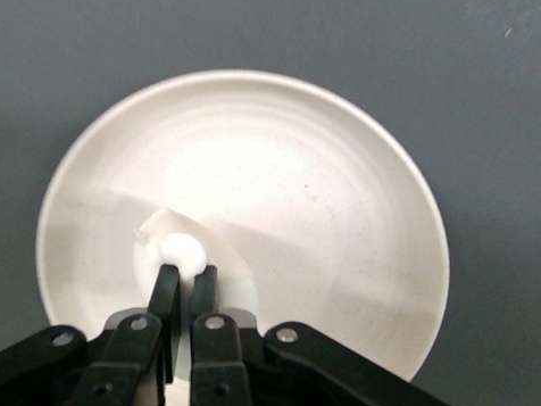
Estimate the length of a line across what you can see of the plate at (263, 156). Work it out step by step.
Actual span ≈ 19.6 cm
Edges: (49, 187), (445, 240)
Apparent span = √((445 - 49)² + (240 - 187)²) = 400 px
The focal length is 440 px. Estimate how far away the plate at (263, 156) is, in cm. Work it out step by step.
Depth = focal length · actual span / apparent span = 440 · 19.6 / 400 = 21.6 cm
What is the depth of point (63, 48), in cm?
22.9
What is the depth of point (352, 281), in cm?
23.0
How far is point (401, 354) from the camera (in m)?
0.226
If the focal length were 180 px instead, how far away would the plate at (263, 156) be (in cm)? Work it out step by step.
Depth = focal length · actual span / apparent span = 180 · 19.6 / 400 = 8.8 cm
